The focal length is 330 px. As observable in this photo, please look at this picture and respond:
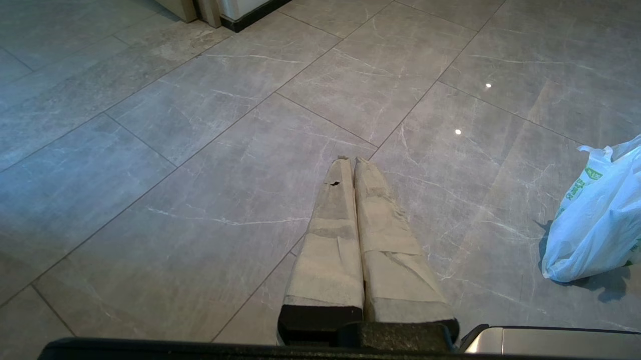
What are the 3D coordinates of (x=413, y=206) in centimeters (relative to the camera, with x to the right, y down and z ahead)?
(24.6, 5.6, 86.4)

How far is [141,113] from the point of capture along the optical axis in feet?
3.416

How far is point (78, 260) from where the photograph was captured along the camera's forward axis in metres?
0.758

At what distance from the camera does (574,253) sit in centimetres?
68.9

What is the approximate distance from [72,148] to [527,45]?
167.7 cm

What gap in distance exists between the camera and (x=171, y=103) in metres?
1.069

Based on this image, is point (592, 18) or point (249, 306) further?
point (592, 18)

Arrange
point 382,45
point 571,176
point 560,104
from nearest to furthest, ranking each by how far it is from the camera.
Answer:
point 571,176 → point 560,104 → point 382,45

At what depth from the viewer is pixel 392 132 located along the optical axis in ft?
3.338

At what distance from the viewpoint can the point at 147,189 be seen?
34.44 inches

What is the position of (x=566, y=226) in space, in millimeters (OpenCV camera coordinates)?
(530, 89, 697)

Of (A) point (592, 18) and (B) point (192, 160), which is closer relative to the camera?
(B) point (192, 160)

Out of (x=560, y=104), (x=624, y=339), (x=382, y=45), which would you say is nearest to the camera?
(x=624, y=339)

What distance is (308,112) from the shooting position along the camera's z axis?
1060mm

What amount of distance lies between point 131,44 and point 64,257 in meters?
0.892

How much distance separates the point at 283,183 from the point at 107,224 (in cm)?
45.2

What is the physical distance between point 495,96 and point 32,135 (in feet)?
4.917

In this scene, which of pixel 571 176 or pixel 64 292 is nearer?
pixel 64 292

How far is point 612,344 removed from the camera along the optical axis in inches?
17.40

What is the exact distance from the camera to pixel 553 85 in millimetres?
1170

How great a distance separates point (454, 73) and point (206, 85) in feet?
2.945

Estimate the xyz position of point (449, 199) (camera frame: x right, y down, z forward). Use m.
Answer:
(0.350, 0.040, 0.879)

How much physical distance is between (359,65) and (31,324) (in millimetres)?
1180
